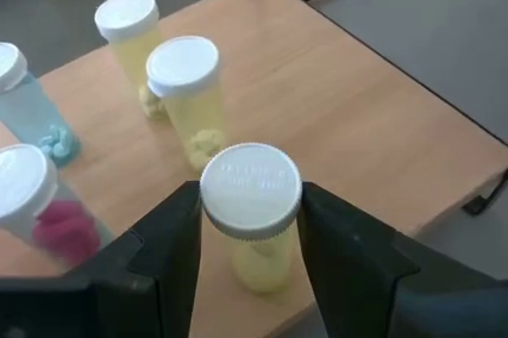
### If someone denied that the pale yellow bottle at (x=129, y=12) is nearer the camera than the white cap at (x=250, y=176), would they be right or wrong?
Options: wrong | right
right

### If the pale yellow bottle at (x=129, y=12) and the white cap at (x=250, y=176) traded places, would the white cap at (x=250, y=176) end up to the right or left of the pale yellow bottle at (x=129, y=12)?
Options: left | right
left

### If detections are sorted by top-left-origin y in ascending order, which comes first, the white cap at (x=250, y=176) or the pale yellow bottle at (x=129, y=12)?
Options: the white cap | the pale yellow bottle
the pale yellow bottle

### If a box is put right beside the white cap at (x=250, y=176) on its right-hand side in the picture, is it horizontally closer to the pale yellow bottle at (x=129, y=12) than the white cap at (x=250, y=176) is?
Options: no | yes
no

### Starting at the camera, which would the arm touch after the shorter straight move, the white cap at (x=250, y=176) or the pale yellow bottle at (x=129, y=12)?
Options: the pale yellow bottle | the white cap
the white cap

